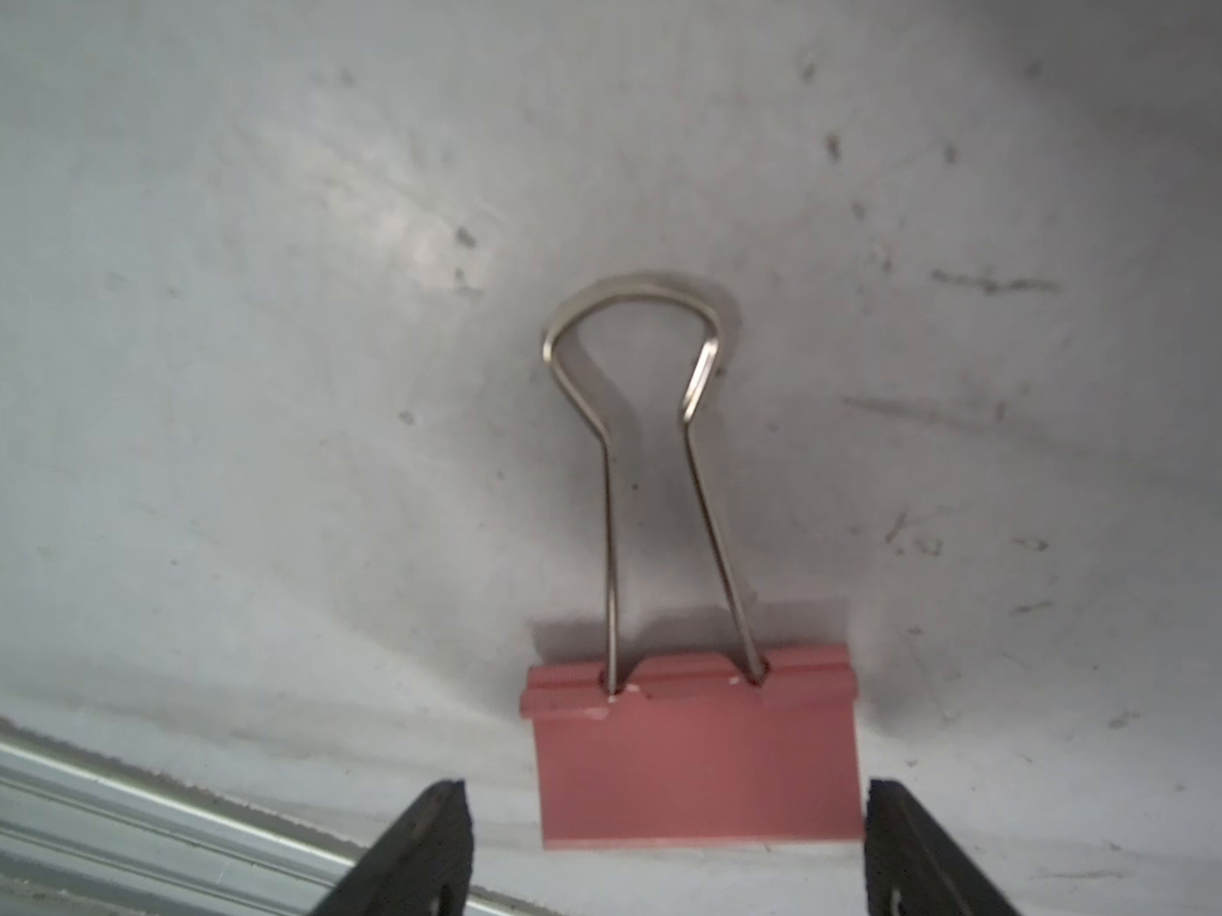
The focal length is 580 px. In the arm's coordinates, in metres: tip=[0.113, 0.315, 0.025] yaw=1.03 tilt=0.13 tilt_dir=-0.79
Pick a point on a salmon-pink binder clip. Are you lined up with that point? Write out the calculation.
Salmon-pink binder clip: at (698, 753)
Going straight down, the gripper lands at: (672, 814)
Offset right in the picture ≈ 0.004 m
Offset up in the picture ≈ 0.011 m
Picture right, in the arm's axes = (cos(yaw), sin(yaw)) = (cos(1.03), sin(1.03)) = (0.515, 0.857)
Picture up, in the arm's axes = (-sin(yaw), cos(yaw)) = (-0.857, 0.515)
Move = offset right × picture right + offset up × picture up = 0.004 × (0.515, 0.857) + 0.011 × (-0.857, 0.515) = (-0.007, 0.009) m
New position = tip + move = (0.113, 0.315) + (-0.007, 0.009) = (0.106, 0.324) m
Length of the move = √((-0.007)² + 0.009²) = 0.011 m
Lined up (within 0.02 m)? 0.011 < 0.02, so yes
